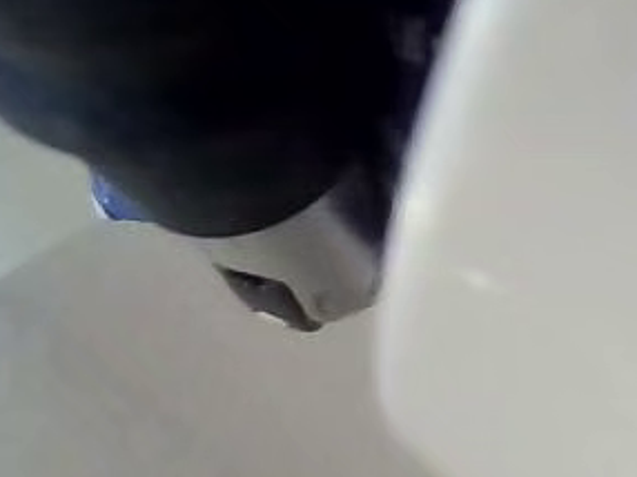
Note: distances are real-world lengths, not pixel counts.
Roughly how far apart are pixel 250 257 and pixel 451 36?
3.8 centimetres

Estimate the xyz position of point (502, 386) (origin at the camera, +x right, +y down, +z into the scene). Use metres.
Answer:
(0.043, 0.035, 0.156)

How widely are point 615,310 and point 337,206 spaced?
0.076m

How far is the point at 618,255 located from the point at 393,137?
2.66 inches

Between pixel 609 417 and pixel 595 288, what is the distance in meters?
0.032

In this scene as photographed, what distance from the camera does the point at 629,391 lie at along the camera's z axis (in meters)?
0.136

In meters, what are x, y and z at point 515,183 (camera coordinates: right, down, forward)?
(0.039, -0.011, 0.130)

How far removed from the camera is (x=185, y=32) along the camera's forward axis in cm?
7.0

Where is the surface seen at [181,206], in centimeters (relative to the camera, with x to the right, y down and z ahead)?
(-1.6, -0.4, 8.5)

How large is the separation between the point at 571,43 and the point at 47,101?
13.5 centimetres

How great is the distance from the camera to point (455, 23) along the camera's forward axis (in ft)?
0.258

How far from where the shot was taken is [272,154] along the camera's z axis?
7.9 cm

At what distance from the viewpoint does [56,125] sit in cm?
8.0

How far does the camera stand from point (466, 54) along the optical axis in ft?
0.351

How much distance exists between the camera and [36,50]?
0.072 metres

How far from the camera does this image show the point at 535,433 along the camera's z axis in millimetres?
157

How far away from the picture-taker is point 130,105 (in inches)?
2.93

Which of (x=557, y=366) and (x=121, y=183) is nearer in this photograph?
(x=121, y=183)
